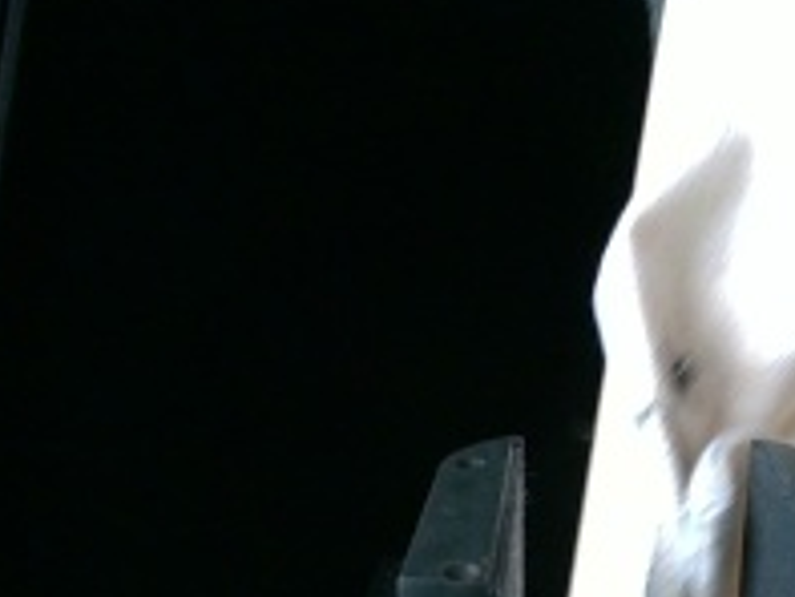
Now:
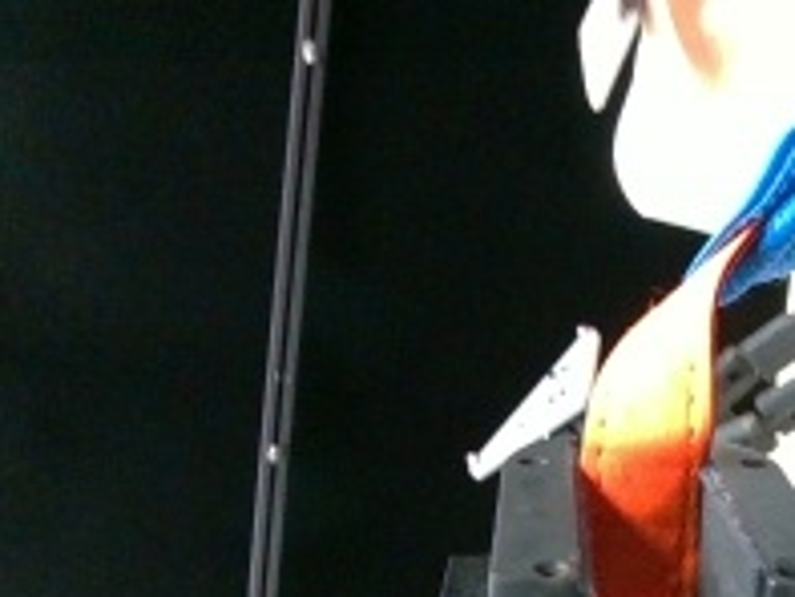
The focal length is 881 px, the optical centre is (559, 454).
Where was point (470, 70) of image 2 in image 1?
[194, 168]
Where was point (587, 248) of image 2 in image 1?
[324, 374]
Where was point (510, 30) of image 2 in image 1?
[245, 129]
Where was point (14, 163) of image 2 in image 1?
out of view
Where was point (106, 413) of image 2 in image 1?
out of view
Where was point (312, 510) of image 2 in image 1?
out of view
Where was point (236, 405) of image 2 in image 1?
out of view
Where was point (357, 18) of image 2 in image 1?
[52, 91]
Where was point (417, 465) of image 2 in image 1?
out of view
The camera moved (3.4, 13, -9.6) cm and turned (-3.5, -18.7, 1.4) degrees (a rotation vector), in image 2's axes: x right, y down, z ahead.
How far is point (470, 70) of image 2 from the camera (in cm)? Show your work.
Same point in image 1: (194, 168)
Lens distortion: small
With the camera's turn undone = (194, 168) rotated by (3.5, 18.7, -1.4) degrees = (489, 137)
Shift in y = 137 - 70 = 67 px
Pixels from centre = 137 - 454 = -317 px
Depth = (focal length * move down - pixels from centre * move ahead) / shift = (881 * 13 - (-317) * (-9.6)) / 67 = (11453 - 3043.2) / 67 = 8409.8 / 67 = 125.5 cm
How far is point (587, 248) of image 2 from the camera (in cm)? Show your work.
Same point in image 1: (324, 374)
Lens distortion: small
With the camera's turn undone = (324, 374) rotated by (3.5, 18.7, -1.4) degrees = (614, 325)
Shift in y = 325 - 248 = 77 px
Pixels from centre = 325 - 454 = -129 px
Depth = (focal length * move down - pixels from centre * move ahead) / shift = (881 * 13 - (-129) * (-9.6)) / 77 = (11453 - 1238.4) / 77 = 10214.6 / 77 = 132.7 cm
